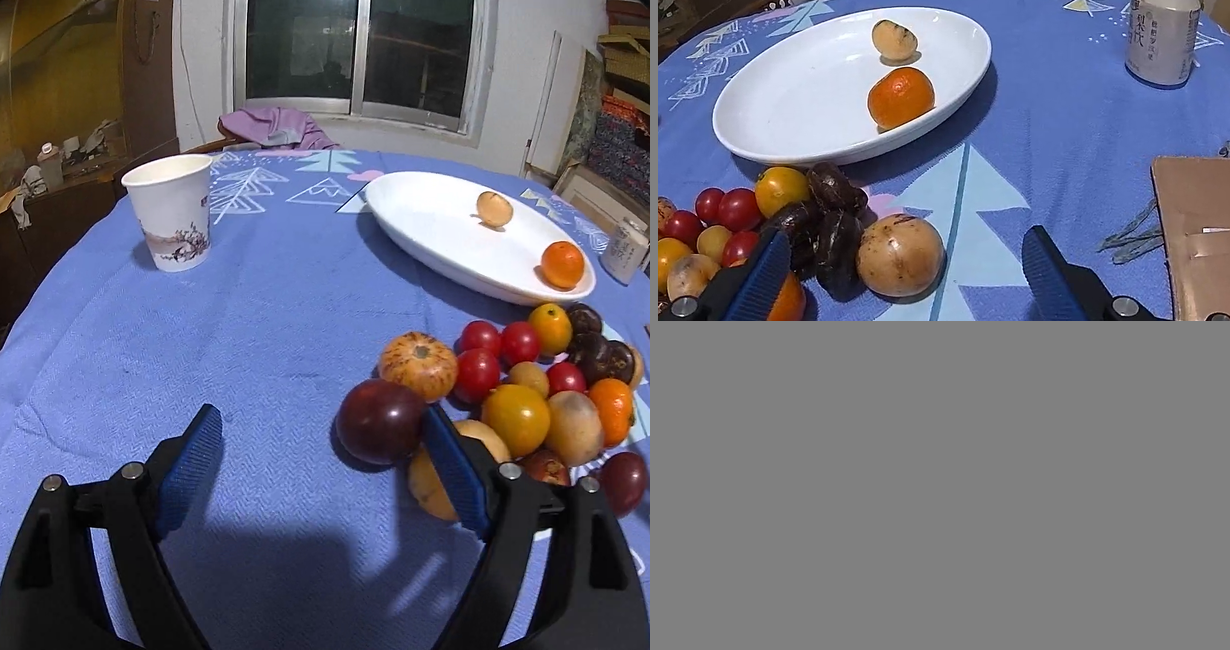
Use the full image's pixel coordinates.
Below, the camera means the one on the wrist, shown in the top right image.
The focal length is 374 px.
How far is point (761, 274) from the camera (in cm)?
9.0
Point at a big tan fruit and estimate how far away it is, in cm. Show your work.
Position in the image: (899, 253)
Edge pixels: (859, 245), (942, 266)
Size in the image = √((942 − 859)² + (266 − 245)²) = 86 px
Physical size ≈ 4.1 cm
Distance = focal length × physical size ÷ size in the image = 374 × 4.1 ÷ 86 = 17.8 cm
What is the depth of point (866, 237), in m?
0.174
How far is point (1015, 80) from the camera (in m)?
0.311
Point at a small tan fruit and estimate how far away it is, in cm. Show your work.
Position in the image: (895, 37)
Edge pixels: (872, 31), (915, 52)
Size in the image = √((915 − 872)² + (52 − 31)²) = 48 px
Physical size ≈ 4.6 cm
Distance = focal length × physical size ÷ size in the image = 374 × 4.6 ÷ 48 = 35.8 cm
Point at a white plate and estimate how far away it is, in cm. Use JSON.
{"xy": [797, 98], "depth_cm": 35.2}
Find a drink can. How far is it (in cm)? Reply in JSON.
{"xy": [1161, 27], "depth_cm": 23.4}
